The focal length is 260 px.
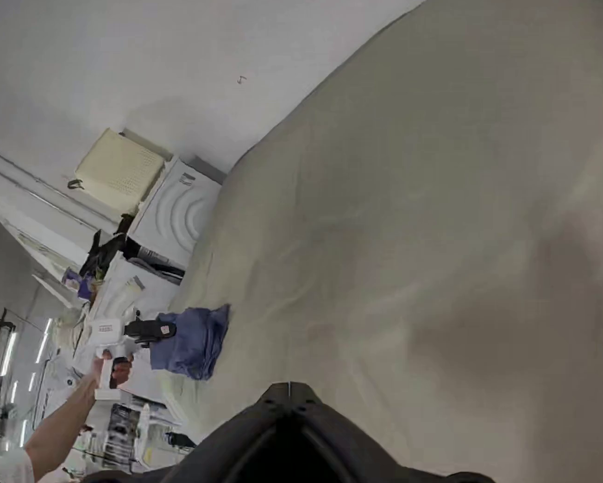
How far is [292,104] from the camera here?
1091mm

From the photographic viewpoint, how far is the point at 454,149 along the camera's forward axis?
0.222 m

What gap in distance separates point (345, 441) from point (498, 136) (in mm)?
258

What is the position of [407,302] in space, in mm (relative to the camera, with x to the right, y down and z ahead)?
(83, 46, 191)

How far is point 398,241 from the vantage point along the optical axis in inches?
9.02

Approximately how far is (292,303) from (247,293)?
14.7cm

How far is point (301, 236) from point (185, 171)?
4.087 ft

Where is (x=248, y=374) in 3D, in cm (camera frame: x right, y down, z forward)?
(-7.1, 17.5, 31.3)

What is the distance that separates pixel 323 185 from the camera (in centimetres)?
40.2

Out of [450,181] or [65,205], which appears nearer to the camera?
[450,181]

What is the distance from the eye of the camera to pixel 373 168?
318 mm

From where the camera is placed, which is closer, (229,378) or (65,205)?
(229,378)

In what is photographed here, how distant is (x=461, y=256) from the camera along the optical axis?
17.2 centimetres

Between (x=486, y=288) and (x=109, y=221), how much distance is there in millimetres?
2268

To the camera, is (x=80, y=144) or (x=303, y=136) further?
(x=80, y=144)

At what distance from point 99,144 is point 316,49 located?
1.280m

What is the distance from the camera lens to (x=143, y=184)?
130.5 cm

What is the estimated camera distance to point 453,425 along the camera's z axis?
115 mm

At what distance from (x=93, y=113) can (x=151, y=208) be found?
35.86 inches

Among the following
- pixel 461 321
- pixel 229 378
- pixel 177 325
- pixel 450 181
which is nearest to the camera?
pixel 461 321

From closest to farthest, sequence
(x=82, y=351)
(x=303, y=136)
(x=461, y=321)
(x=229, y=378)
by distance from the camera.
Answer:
(x=461, y=321), (x=229, y=378), (x=303, y=136), (x=82, y=351)

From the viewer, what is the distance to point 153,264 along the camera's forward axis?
118.3 cm

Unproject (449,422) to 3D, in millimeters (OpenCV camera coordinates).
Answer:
(92, 106, 117)
